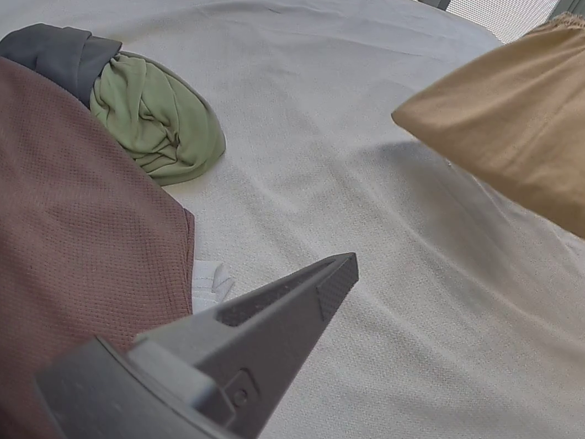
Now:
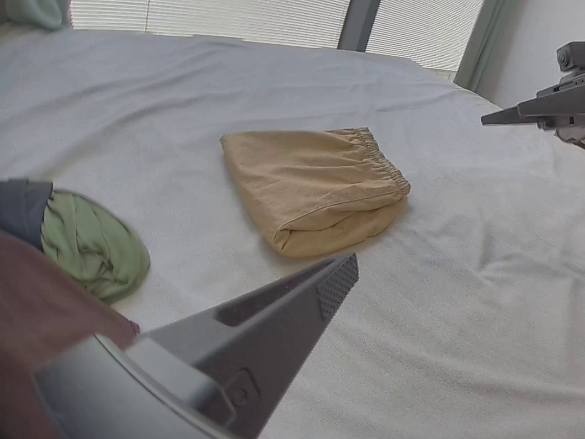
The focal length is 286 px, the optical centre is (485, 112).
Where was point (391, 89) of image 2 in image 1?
[472, 49]
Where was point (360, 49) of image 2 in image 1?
[442, 9]
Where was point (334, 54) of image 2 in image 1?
[419, 6]
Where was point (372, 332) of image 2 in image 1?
[464, 271]
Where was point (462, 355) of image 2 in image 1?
[547, 314]
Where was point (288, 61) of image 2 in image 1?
[377, 1]
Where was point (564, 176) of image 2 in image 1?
out of view
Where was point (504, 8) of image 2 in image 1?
out of view
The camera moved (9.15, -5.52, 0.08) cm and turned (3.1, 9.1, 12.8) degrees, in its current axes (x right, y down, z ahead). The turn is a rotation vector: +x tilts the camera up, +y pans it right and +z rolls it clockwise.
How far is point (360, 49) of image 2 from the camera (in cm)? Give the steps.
In image 1: (442, 9)
Lens distortion: too large to triangulate
Estimated depth ≈ 144.6 cm
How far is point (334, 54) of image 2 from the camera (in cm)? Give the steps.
In image 1: (419, 6)
Lens distortion: too large to triangulate
Estimated depth ≈ 115.7 cm
